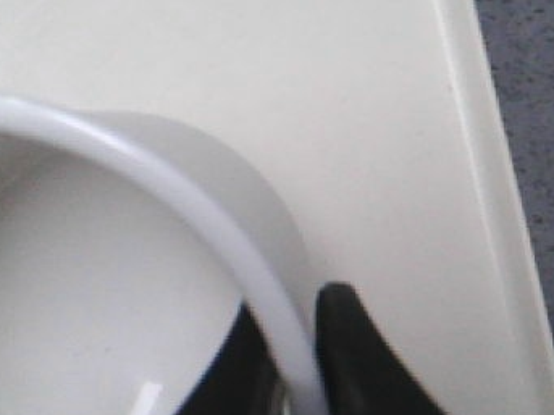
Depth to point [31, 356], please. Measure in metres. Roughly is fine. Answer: Approximately 0.18 metres.
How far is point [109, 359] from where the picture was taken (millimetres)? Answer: Close to 182 millimetres.
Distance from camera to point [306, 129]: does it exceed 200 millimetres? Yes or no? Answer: yes
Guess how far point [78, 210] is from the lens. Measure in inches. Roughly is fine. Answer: 7 inches or so.
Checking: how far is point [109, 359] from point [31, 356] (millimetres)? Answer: Approximately 16 millimetres.
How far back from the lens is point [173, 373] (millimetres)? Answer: Looks like 184 millimetres.
